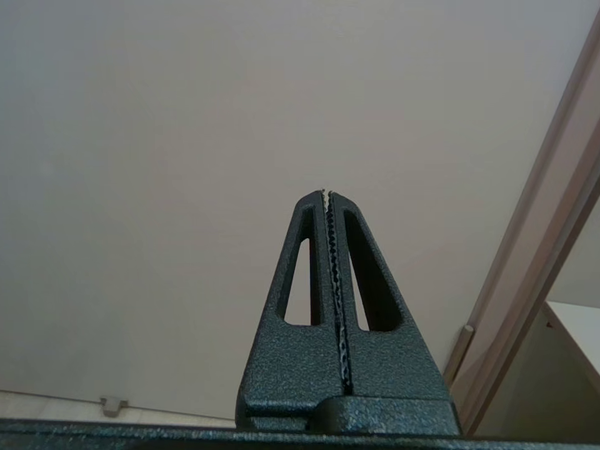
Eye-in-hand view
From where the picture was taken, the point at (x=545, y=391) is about 71.5 cm away.
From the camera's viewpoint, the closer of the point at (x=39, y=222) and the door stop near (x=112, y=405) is the point at (x=39, y=222).
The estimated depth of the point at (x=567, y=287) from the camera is 60.0 cm.
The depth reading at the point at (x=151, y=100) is 49.1 cm.
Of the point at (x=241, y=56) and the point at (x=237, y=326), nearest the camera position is the point at (x=241, y=56).
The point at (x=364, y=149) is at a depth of 50.7 cm.
